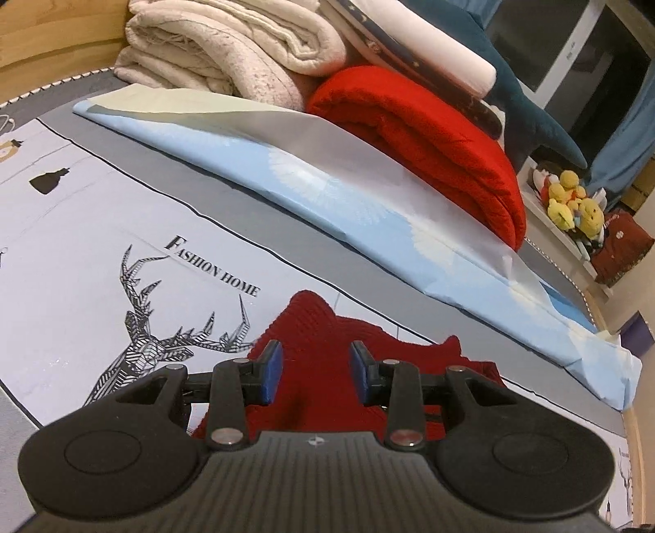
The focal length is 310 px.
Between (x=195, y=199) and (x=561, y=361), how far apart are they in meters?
0.830

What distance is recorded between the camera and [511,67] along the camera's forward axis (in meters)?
1.260

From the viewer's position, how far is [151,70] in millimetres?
531

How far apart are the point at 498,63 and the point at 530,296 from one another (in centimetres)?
59.3

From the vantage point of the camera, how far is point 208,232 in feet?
1.223

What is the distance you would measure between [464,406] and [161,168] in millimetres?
492

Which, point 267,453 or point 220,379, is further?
point 220,379

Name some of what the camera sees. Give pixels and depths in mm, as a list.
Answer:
- folded red blanket [430, 135]: 486 mm
- folded light blue sheet [328, 185]: 524 mm

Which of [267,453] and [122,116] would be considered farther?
[122,116]

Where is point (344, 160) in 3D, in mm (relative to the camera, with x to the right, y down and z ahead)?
(48, -207, 534)

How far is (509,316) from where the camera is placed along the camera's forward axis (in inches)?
21.23

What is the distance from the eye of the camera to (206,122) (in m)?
0.464

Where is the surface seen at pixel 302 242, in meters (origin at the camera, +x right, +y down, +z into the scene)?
(-0.023, -0.044, 0.438)

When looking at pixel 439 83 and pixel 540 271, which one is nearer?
pixel 439 83

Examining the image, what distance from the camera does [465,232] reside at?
59.5 centimetres

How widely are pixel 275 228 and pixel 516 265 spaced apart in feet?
1.888

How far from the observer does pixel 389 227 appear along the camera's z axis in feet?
1.762

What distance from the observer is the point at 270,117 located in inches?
18.57
